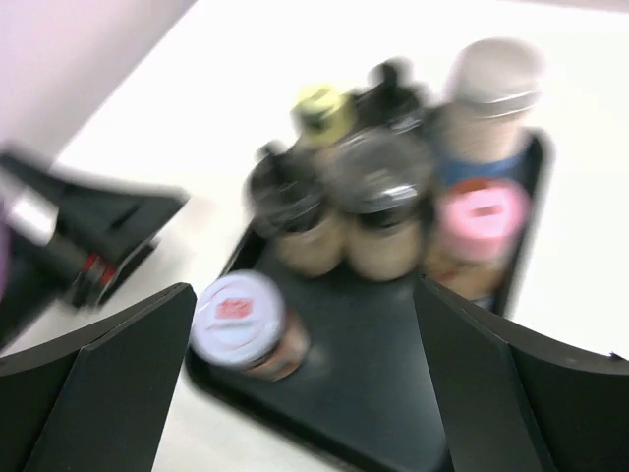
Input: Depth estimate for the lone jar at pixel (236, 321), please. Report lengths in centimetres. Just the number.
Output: 26.0
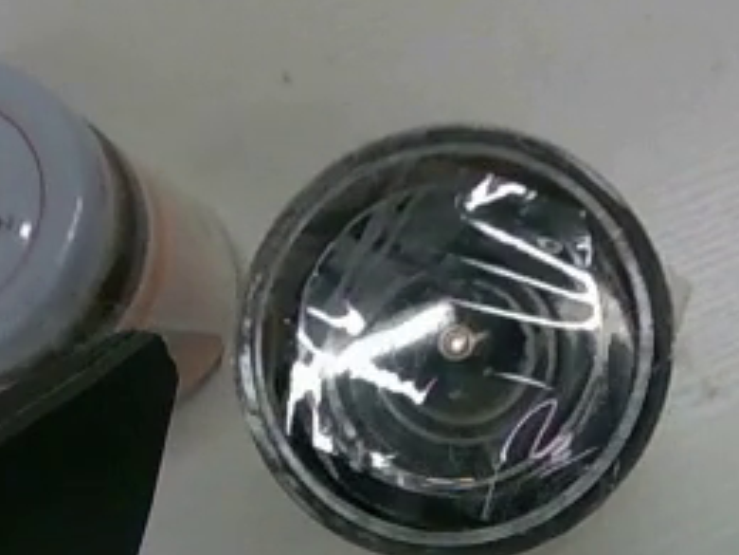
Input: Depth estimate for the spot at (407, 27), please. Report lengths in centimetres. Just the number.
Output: 31.3
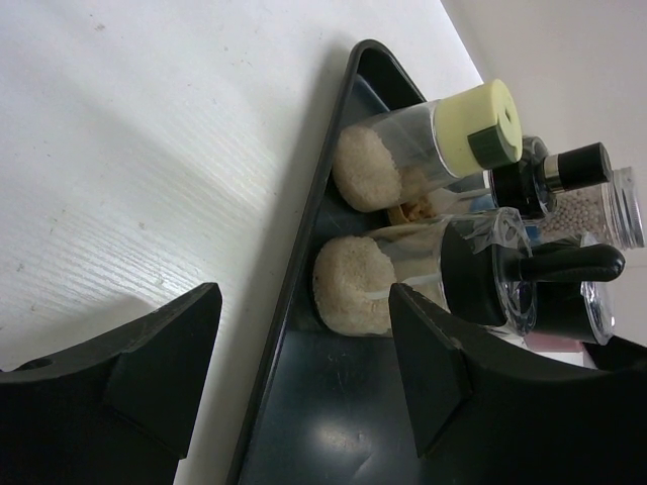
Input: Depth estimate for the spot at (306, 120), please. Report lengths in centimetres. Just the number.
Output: 25.7
